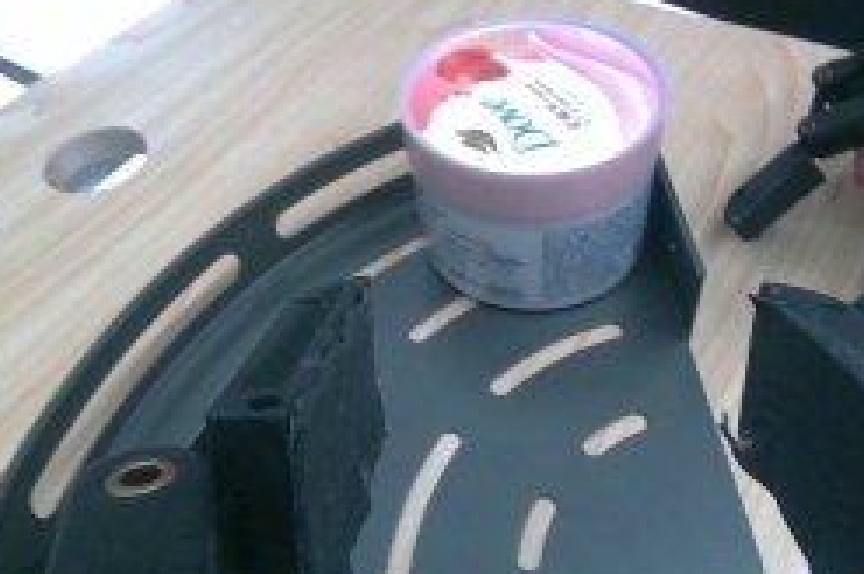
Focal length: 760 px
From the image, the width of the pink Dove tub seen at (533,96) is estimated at 8.5 cm.
